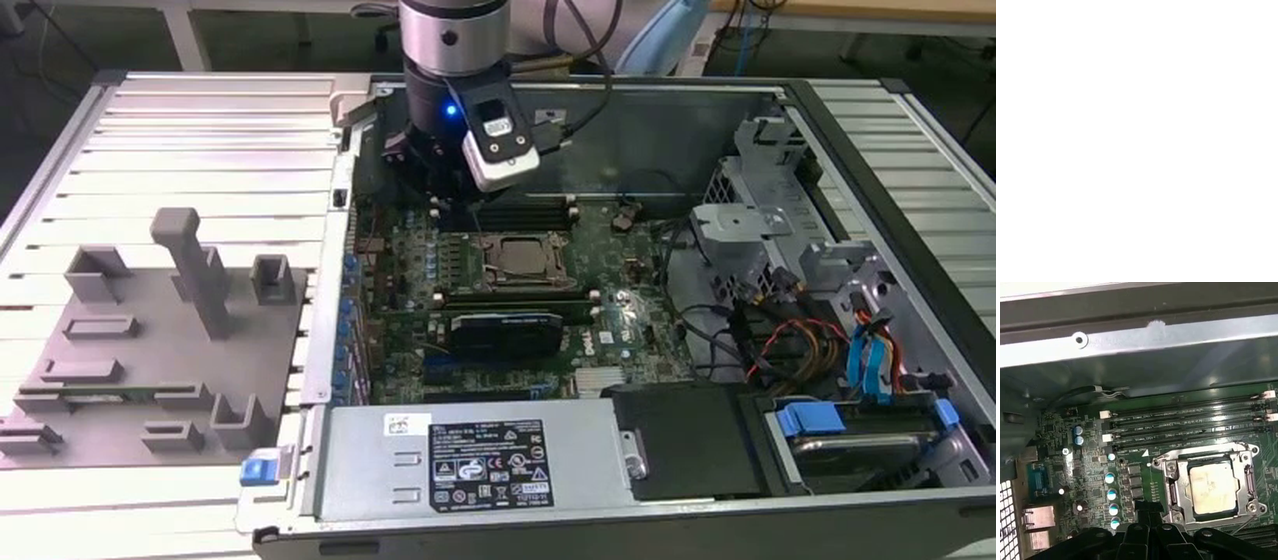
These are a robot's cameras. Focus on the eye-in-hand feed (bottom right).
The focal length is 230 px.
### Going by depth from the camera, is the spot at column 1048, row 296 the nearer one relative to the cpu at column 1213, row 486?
yes

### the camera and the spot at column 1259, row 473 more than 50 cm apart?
no

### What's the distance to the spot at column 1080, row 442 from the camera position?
20.7 cm

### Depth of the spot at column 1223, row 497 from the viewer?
21.0 cm

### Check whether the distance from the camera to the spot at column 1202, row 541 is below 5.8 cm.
no

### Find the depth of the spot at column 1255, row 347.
11.8 cm

